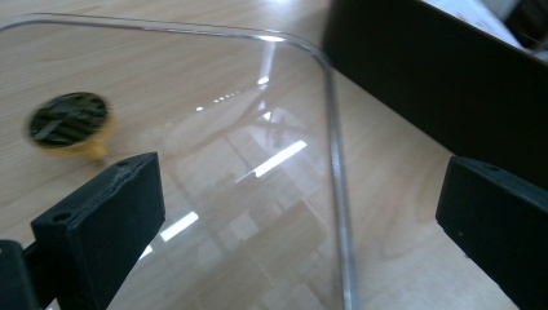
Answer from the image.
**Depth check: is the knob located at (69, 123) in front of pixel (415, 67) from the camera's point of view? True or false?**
True

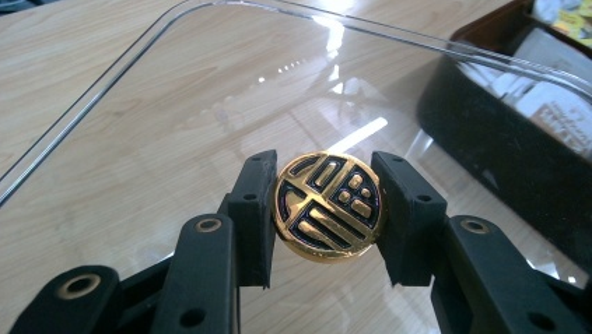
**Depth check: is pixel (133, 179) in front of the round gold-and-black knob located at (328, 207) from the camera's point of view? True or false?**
False

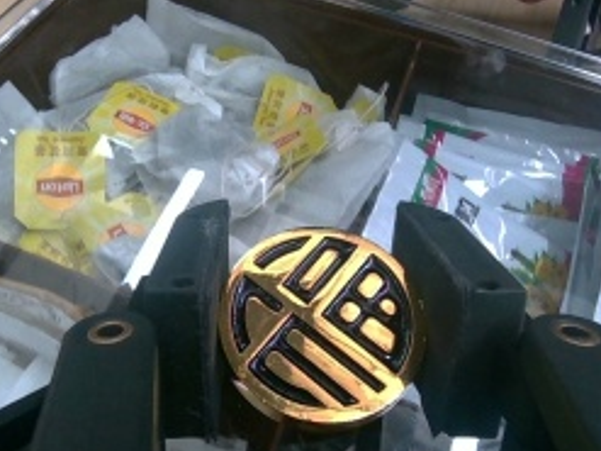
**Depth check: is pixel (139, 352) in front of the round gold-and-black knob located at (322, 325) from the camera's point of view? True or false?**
True

